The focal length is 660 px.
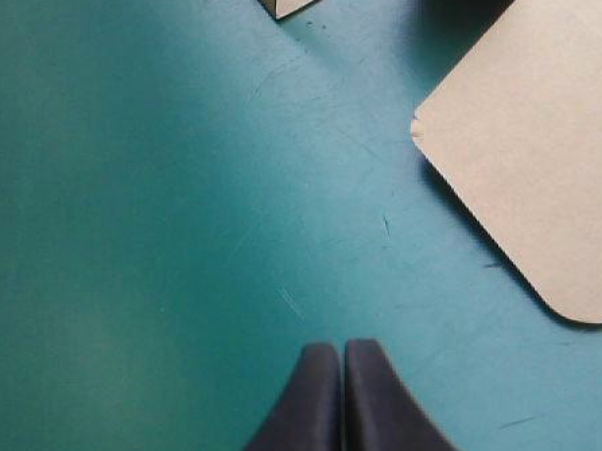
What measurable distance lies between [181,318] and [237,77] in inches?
5.75

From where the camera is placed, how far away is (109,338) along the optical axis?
0.295 m

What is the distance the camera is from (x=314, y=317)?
0.274 metres

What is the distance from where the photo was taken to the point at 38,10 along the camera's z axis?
458 mm

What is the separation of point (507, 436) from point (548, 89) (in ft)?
0.541

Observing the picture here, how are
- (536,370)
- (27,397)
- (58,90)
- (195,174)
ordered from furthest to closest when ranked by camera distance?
(58,90) > (195,174) > (27,397) > (536,370)

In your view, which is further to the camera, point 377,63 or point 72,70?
point 72,70

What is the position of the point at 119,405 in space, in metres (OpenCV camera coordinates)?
(-0.073, 0.073, 0.275)

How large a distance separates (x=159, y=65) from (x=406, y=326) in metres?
0.224

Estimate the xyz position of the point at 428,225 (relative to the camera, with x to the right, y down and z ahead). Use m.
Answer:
(0.055, 0.000, 0.284)

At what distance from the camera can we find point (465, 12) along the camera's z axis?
35.1cm

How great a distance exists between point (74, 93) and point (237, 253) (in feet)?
0.549

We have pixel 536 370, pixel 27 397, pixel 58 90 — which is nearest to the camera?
pixel 536 370

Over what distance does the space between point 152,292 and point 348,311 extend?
91mm

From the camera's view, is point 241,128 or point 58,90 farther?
point 58,90

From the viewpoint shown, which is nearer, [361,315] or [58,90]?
[361,315]

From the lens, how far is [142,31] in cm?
41.5

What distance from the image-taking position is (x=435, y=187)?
29.4cm

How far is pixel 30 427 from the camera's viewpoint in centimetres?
28.1

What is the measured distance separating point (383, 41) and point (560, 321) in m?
0.182

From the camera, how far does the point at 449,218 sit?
283 mm

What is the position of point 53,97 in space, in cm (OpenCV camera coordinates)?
(-14.5, -7.5, 40.0)

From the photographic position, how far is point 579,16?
0.329 m
